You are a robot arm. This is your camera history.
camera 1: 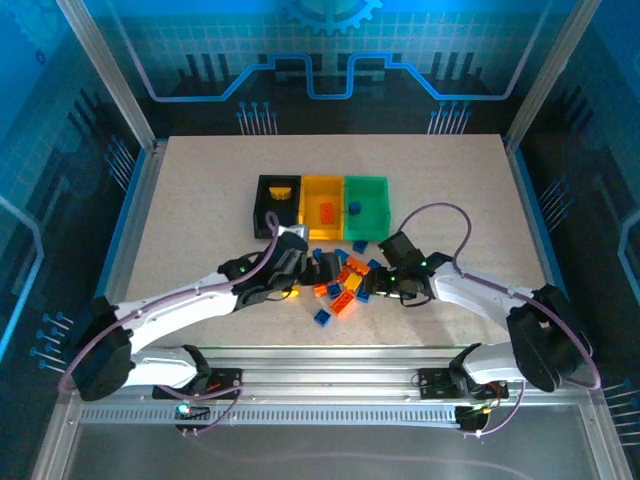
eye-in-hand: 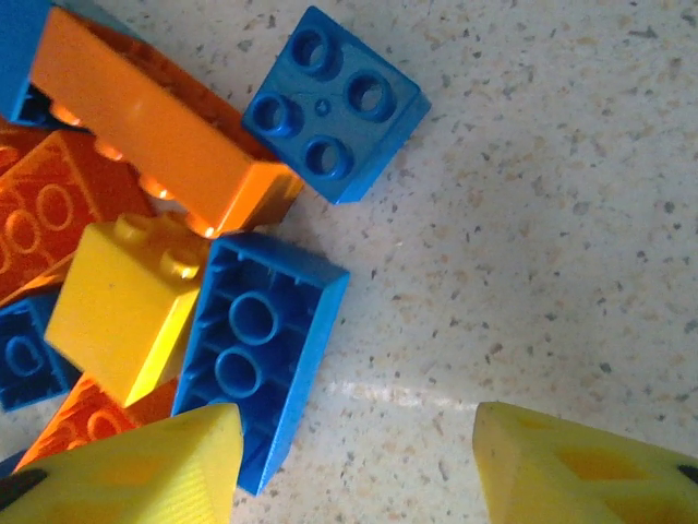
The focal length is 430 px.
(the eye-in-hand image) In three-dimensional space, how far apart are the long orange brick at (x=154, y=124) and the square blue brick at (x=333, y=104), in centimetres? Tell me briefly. Estimated: 4.0 cm.
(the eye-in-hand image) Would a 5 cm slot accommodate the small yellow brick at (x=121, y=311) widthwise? Yes.
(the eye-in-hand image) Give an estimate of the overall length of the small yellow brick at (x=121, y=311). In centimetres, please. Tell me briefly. Approximately 5.0 cm.
